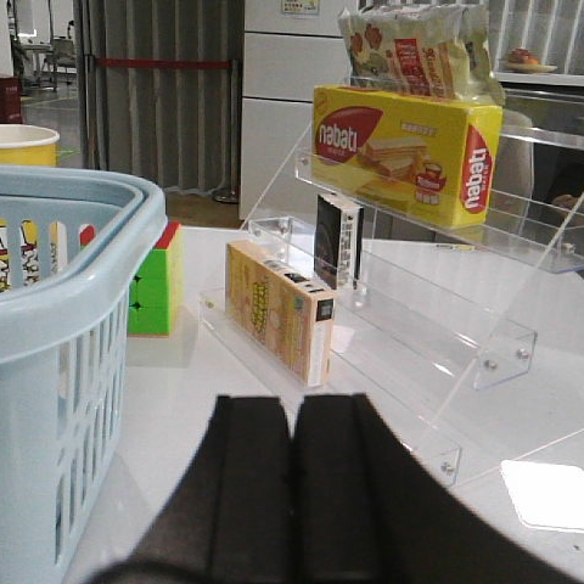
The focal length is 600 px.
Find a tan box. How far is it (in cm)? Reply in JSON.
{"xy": [282, 307], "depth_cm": 50.7}
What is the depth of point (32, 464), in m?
0.245
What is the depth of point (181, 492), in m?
0.085
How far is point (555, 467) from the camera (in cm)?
42.7
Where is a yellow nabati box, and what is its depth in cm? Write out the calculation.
Position in the image: (415, 155)
Edge pixels: (394, 208), (409, 96)
Size in the image = √((409 - 394)² + (208 - 96)²) = 113 px
True size ≈ 9.0 cm
Distance = focal length · true size / size in the image = 600 · 9.0 / 113 = 47.8 cm
